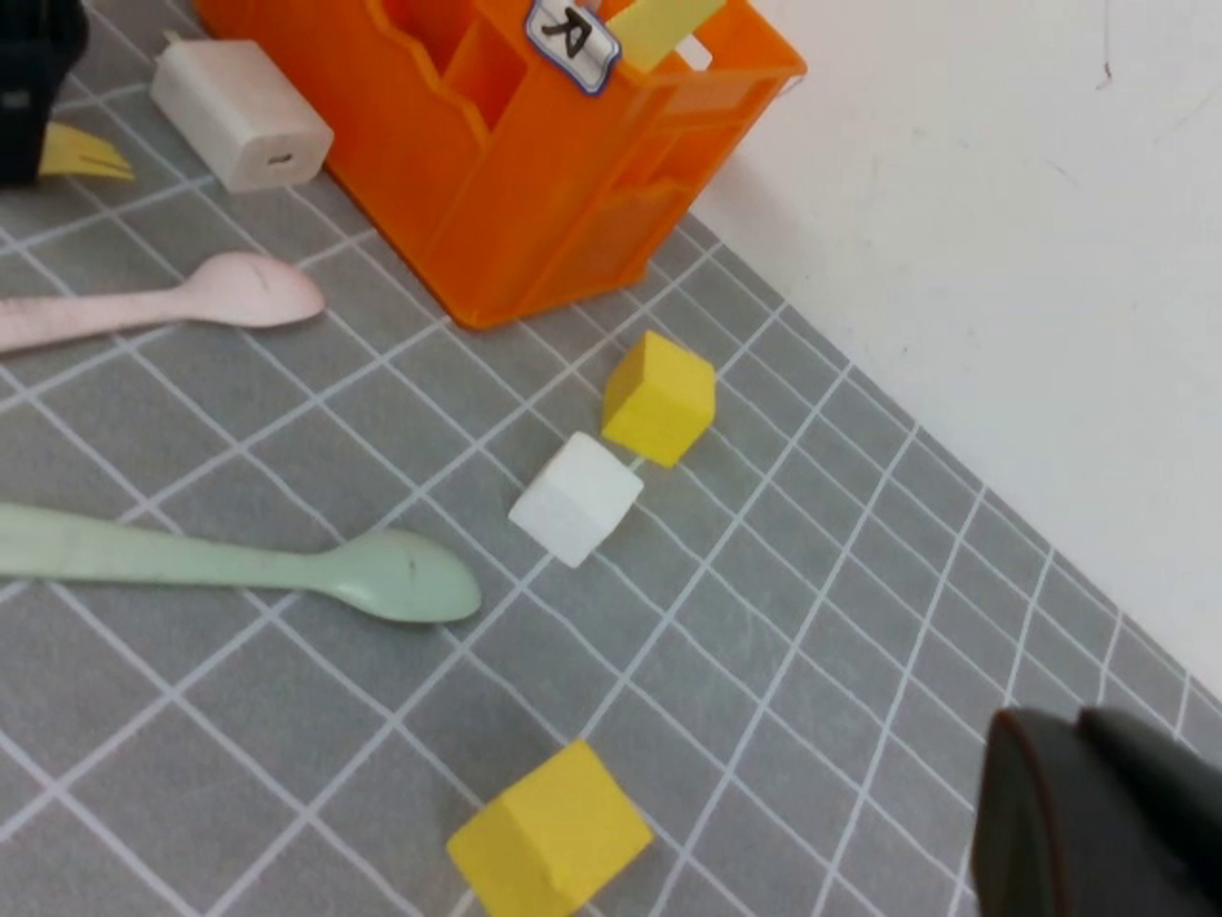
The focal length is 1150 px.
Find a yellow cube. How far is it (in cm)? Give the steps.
Pixel: (659, 405)
Opposite edges: (636, 449), (686, 350)
Span in the image = sqrt((686 - 636)^2 + (449 - 350)^2) = 111 px
Physical span ≈ 4.7 cm
Distance = focal length * physical span / span in the image = 1150 * 4.7 / 111 = 48.7 cm
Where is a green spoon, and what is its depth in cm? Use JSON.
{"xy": [392, 574], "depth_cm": 35.9}
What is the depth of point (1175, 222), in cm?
55.3
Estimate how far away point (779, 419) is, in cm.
56.8
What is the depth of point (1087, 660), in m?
0.586
